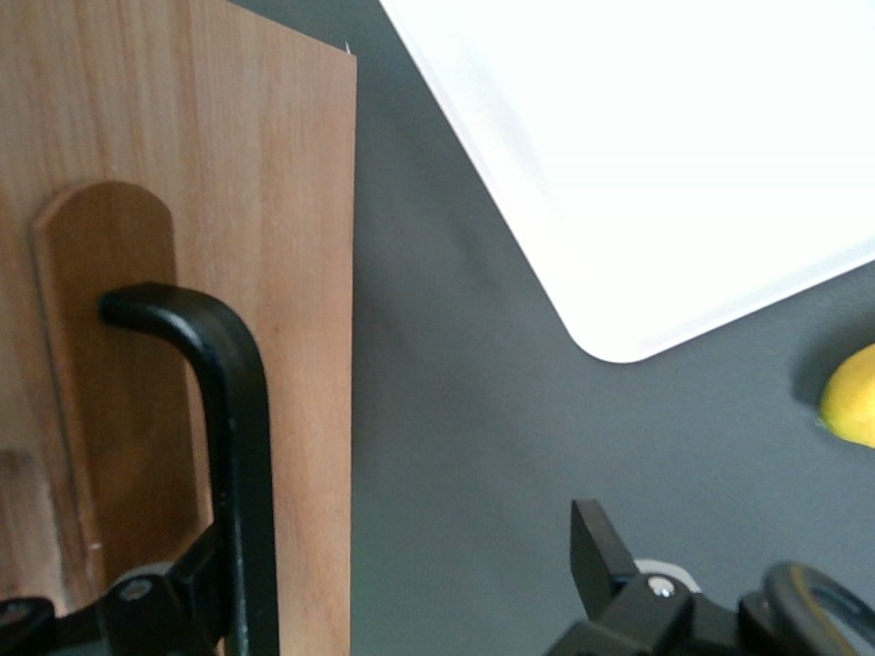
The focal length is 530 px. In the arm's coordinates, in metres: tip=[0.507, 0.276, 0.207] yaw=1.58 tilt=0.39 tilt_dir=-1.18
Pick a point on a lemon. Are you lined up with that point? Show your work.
Lemon: pixel (849, 392)
Where the gripper would land: (548, 322)
Gap right in the picture ≈ 0.165 m
Gap up in the picture ≈ -0.019 m
Picture right, in the arm's axes = (cos(yaw), sin(yaw)) = (cos(1.58), sin(1.58)) = (-0.009, 1.000)
Picture up, in the arm's axes = (-sin(yaw), cos(yaw)) = (-1.000, -0.009)
Move = gap right · picture right + gap up · picture up = 0.165 · (-0.009, 1.000) + (-0.019) · (-1.000, -0.009) = (0.018, 0.165) m
New position = tip + move = (0.507, 0.276) + (0.018, 0.165) = (0.525, 0.441) m
Length of the move = √(0.018² + 0.165²) = 0.166 m
Lined up (within 0.02 m)? 0.166 ≥ 0.02, so no
